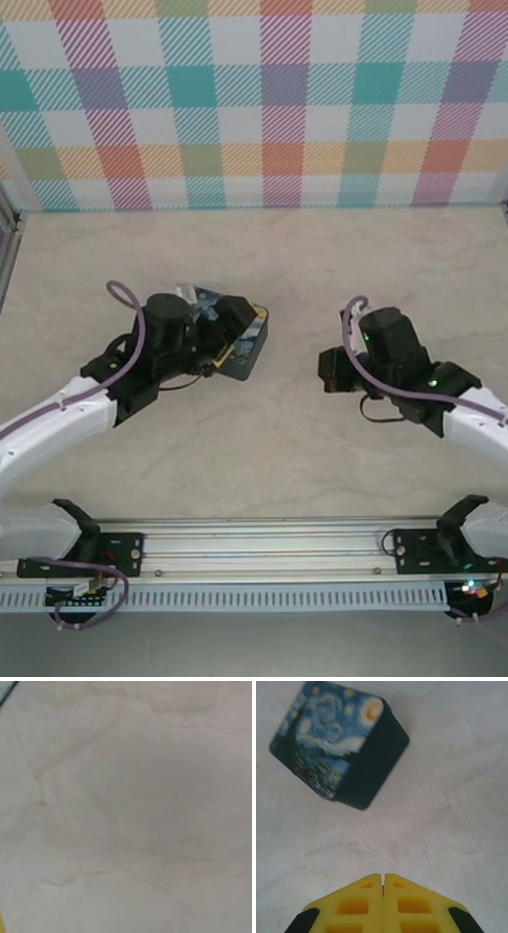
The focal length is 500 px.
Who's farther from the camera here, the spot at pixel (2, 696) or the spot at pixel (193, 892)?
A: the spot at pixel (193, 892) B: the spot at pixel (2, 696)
A

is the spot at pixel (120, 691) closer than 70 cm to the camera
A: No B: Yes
B

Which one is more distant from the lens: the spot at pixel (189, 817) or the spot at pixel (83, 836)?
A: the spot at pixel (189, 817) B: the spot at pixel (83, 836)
A

